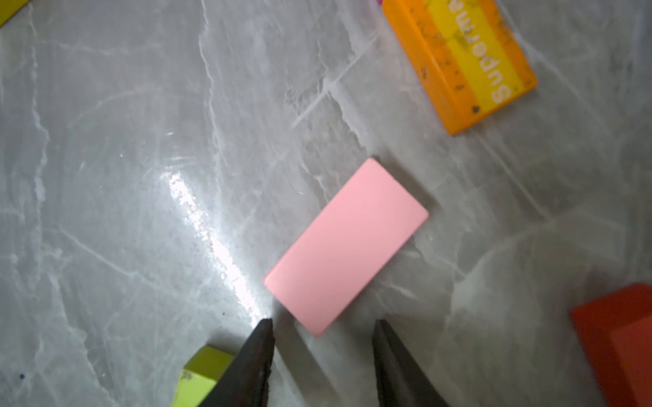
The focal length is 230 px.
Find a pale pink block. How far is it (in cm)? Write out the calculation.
Pixel: (372, 216)
Opposite edges: (288, 309), (400, 185)
Size in the image = √((400 − 288)² + (309 − 185)²) = 167 px
Physical size ≈ 5.9 cm
Distance = focal length × physical size ÷ size in the image = 230 × 5.9 ÷ 167 = 8.1 cm
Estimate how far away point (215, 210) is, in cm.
10.2
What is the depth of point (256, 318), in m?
0.102
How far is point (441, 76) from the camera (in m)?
0.081
